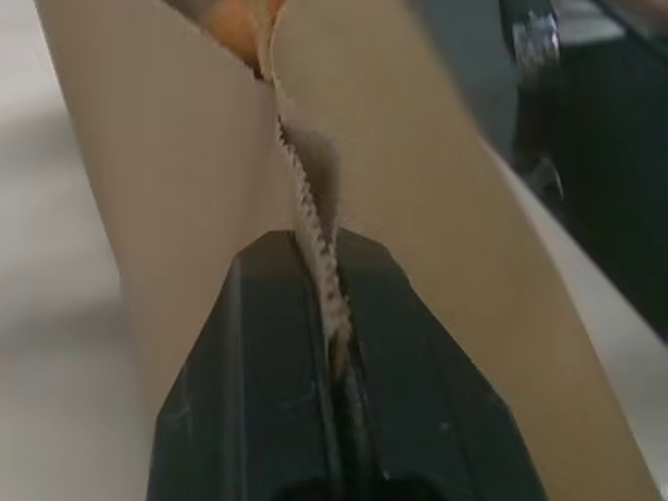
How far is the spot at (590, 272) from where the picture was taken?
245 millimetres
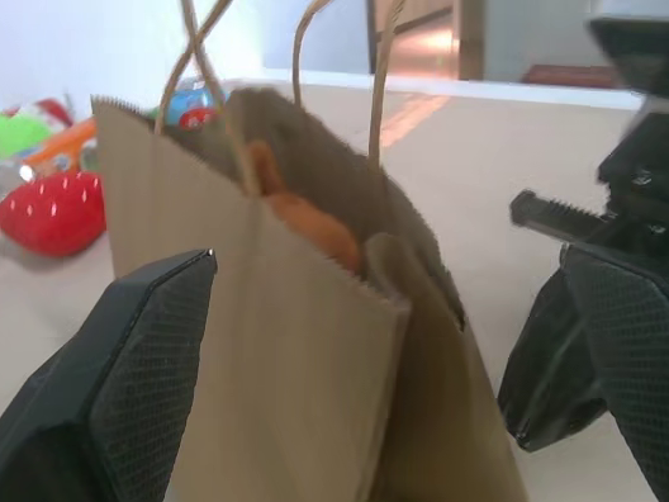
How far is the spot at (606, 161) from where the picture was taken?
157 millimetres
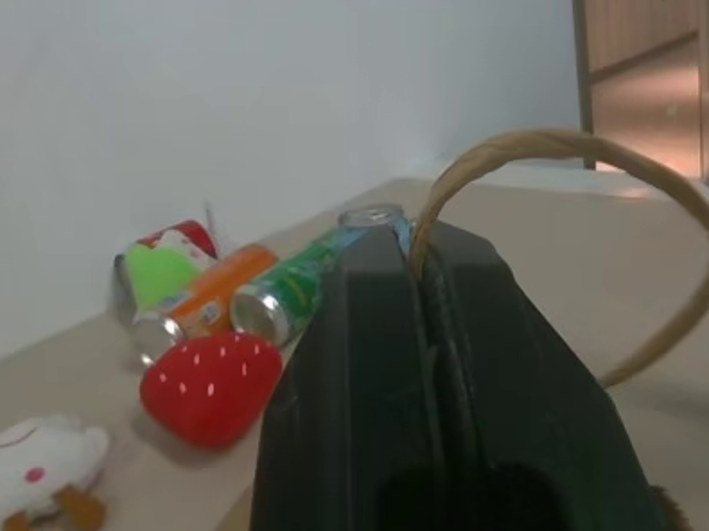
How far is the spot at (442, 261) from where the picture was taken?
79 millimetres
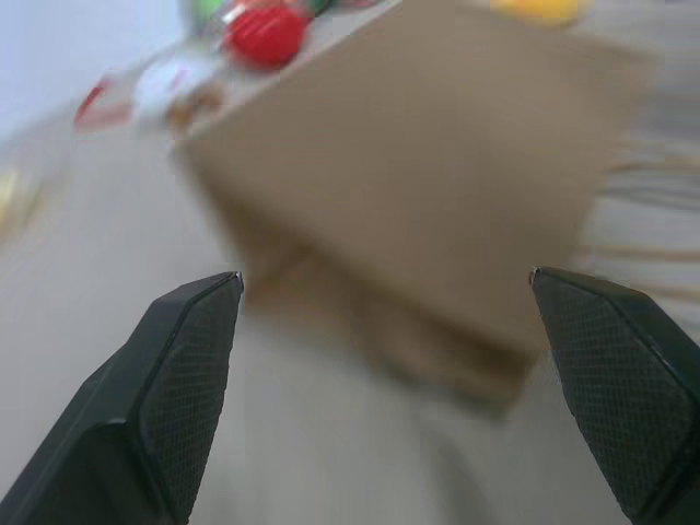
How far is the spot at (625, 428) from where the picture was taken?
68 millimetres
